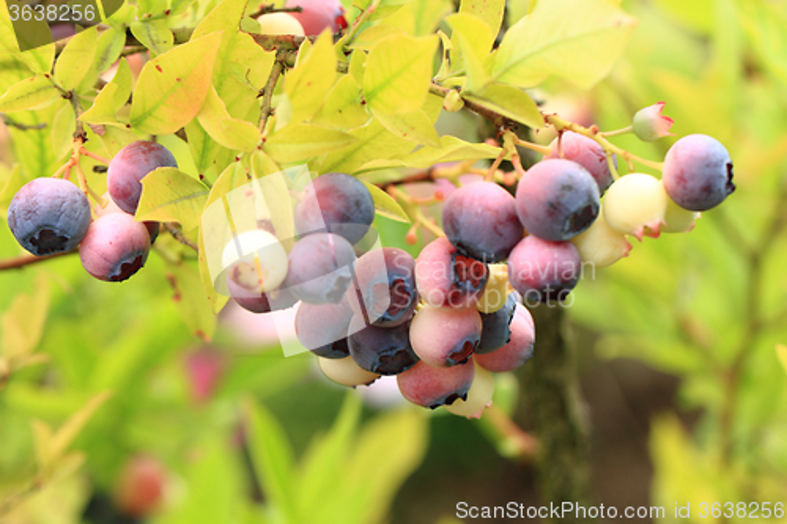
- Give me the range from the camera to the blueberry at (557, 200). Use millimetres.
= 146
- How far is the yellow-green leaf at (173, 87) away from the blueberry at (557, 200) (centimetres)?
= 6.9
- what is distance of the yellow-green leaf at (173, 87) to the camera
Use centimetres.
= 16.0
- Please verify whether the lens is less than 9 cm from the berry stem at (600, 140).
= No
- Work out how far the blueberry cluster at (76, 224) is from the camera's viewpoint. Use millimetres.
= 165
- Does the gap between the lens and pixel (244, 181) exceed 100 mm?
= Yes
